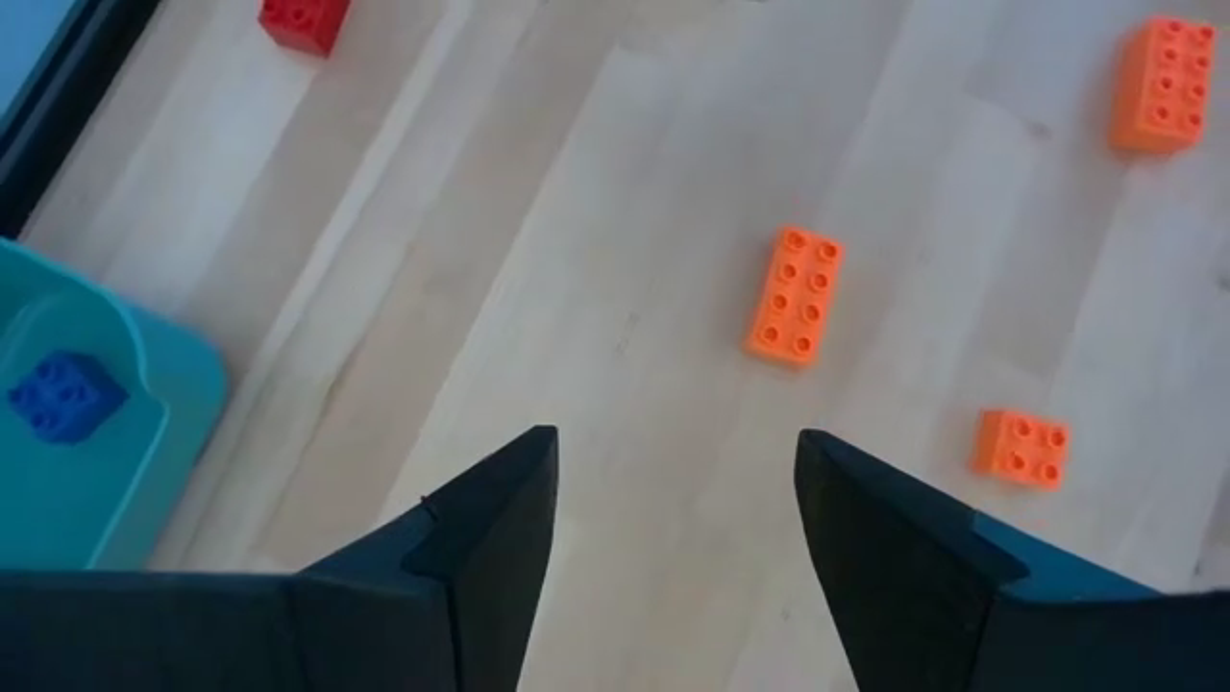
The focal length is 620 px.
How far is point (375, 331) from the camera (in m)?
0.32
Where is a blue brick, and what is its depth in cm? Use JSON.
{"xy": [66, 396], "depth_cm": 29.1}
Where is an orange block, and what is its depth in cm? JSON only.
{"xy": [800, 281], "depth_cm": 30.5}
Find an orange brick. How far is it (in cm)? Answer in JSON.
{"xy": [1023, 441], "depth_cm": 29.4}
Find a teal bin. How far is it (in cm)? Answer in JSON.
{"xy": [91, 491], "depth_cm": 30.8}
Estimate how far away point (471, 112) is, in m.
0.34
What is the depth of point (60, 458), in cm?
30.9
